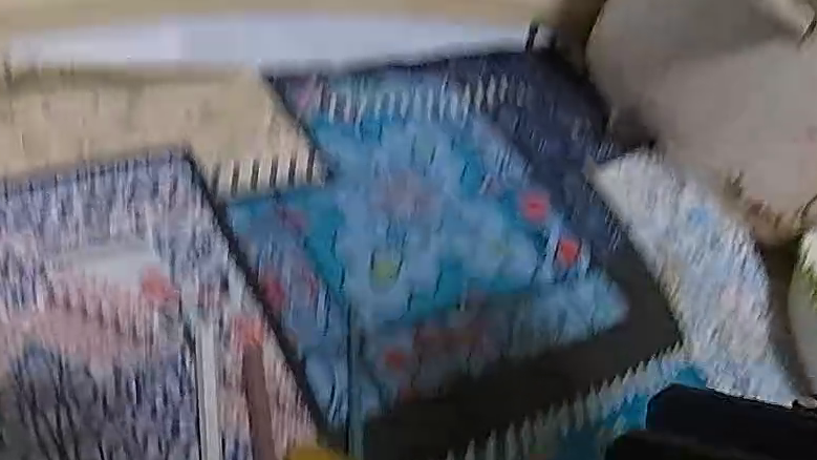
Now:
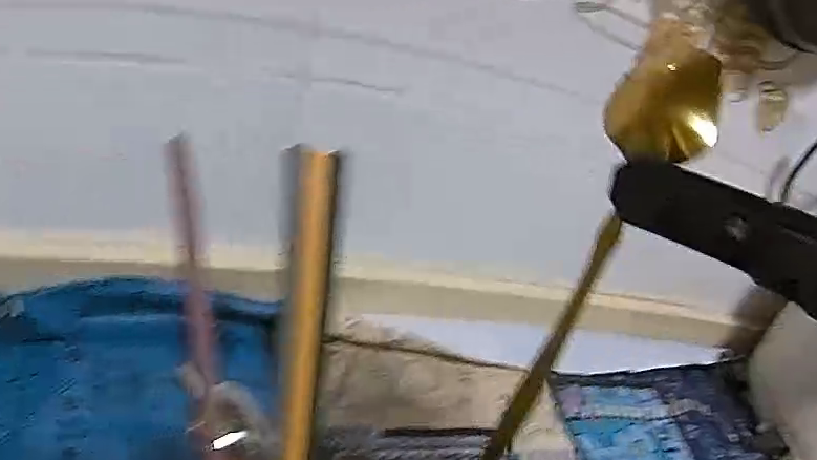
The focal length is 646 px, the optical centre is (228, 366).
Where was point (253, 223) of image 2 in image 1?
out of view
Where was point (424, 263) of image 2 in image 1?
out of view
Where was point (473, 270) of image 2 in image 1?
out of view
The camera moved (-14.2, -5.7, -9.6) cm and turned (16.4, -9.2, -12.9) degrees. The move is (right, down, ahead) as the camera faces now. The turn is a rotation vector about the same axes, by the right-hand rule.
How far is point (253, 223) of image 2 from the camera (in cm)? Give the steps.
Match in image 1: out of view, so can't triangulate
Depth by eye ≈ 41.2 cm
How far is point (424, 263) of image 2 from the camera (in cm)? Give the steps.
Match in image 1: out of view, so can't triangulate
Depth by eye ≈ 44.7 cm
